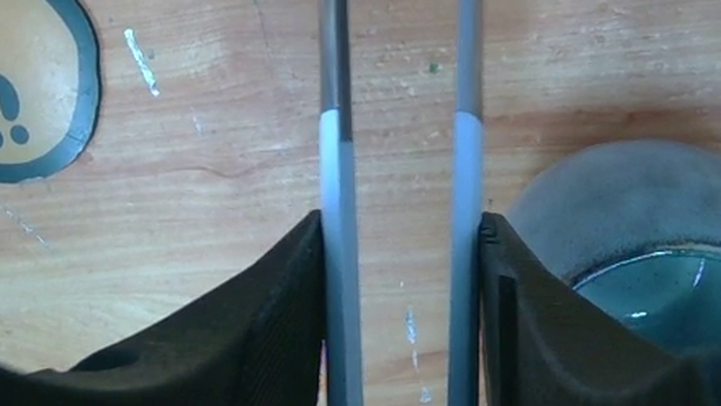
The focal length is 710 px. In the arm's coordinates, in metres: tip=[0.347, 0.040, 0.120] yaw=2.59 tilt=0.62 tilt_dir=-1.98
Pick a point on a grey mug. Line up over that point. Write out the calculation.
Grey mug: pixel (648, 221)
Going straight down, the gripper lands at: (451, 121)
Error right in the image ≈ 0.056 m
Error up in the image ≈ -0.007 m
Image right, in the arm's axes = (cos(yaw), sin(yaw)) = (cos(2.59), sin(2.59)) = (-0.852, 0.524)
Image up, in the arm's axes = (-sin(yaw), cos(yaw)) = (-0.524, -0.852)
Move = error right × image right + error up × image up = 0.056 × (-0.852, 0.524) + (-0.007) × (-0.524, -0.852) = (-0.044, 0.035) m
Target = tip + move = (0.347, 0.040) + (-0.044, 0.035) = (0.303, 0.075) m
Distance to move = √((-0.044)² + 0.035²) = 0.056 m
Already lined up (within 0.02 m)? 0.056 ≥ 0.02, so no
